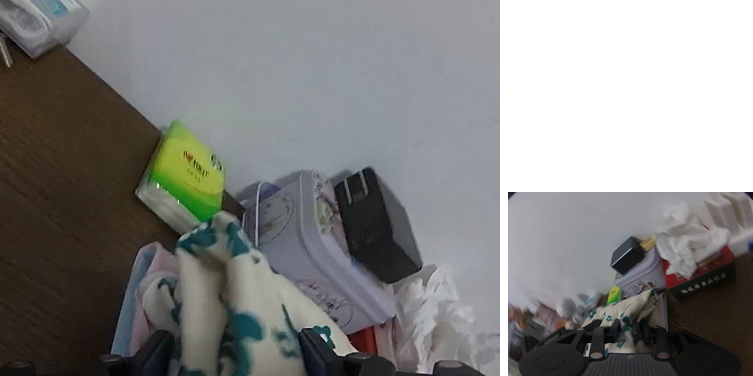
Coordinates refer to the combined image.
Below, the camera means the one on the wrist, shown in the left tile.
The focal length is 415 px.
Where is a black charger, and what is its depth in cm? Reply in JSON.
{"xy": [375, 223], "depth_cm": 23.7}
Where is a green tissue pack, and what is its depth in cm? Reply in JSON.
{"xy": [188, 174], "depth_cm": 22.2}
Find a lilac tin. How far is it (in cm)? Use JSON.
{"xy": [309, 240], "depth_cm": 22.8}
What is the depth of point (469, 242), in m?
0.31
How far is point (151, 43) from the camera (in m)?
0.24
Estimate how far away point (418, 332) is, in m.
0.27
